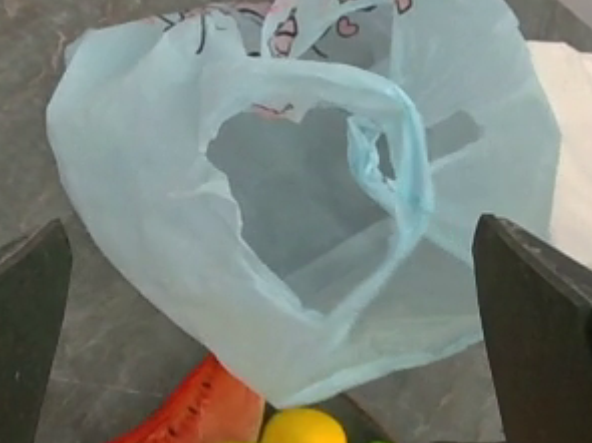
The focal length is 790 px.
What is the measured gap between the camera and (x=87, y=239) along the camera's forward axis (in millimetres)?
583

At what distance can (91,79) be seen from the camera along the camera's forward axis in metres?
0.498

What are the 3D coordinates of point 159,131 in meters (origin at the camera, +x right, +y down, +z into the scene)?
(-0.078, -0.052, 0.445)

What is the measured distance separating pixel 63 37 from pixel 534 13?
50.0 centimetres

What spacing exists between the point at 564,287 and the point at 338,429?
0.414 meters

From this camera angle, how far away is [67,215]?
588mm

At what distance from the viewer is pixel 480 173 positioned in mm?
529

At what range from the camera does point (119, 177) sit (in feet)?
1.496

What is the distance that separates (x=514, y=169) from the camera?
51.6cm

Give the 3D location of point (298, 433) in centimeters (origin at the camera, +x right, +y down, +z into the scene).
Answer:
(0.1, 12.7, 49.2)

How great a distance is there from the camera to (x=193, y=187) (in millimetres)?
430

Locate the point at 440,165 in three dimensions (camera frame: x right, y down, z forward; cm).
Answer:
(9.7, -3.9, 53.5)

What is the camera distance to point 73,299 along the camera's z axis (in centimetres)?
56.1

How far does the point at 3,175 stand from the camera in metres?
0.587

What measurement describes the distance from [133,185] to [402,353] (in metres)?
0.179

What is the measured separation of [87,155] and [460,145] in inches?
9.85

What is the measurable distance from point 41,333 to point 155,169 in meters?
0.317
